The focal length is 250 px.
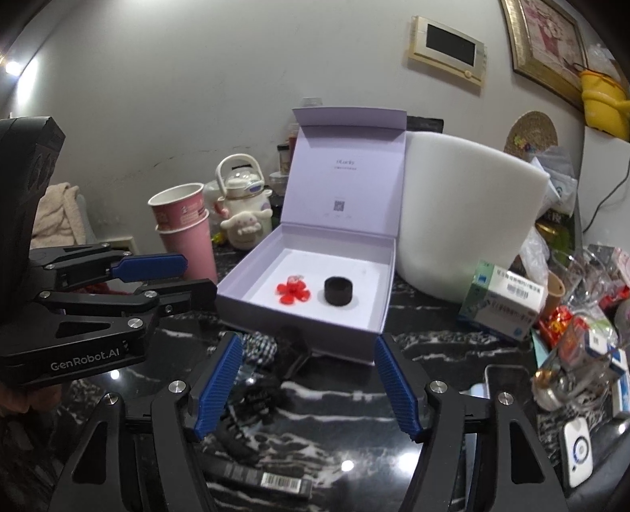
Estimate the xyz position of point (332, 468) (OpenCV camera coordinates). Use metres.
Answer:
(0.019, 0.196, 0.167)

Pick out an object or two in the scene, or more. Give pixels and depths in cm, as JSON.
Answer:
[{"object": "dark tabletop", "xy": [353, 403], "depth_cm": 23.0}]

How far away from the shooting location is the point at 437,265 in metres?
0.35

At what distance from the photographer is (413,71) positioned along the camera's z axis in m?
0.49

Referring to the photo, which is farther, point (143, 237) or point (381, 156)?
point (143, 237)

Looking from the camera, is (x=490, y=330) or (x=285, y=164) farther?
(x=285, y=164)

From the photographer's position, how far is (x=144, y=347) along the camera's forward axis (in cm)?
8.1

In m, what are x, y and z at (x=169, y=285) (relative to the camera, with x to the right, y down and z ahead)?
(-0.082, 0.015, 0.121)

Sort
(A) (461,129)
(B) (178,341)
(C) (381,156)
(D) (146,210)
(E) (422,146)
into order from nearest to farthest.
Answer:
(B) (178,341), (E) (422,146), (C) (381,156), (A) (461,129), (D) (146,210)

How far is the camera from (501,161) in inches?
8.74

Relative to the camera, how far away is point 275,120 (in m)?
0.60

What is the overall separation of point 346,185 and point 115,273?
400 millimetres

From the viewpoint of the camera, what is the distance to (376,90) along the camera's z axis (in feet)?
1.75

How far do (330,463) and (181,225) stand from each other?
1.102 feet

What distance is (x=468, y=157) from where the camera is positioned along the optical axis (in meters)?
0.26

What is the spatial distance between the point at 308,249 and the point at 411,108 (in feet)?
1.57

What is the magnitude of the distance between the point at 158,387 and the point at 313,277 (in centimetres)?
29.8

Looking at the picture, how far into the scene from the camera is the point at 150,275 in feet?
0.49
